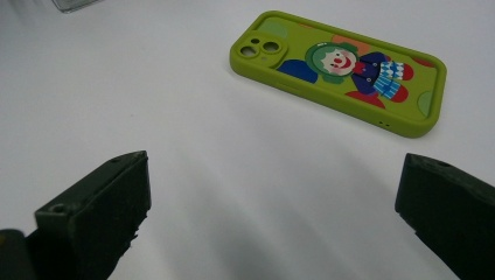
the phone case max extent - 5.9 inches
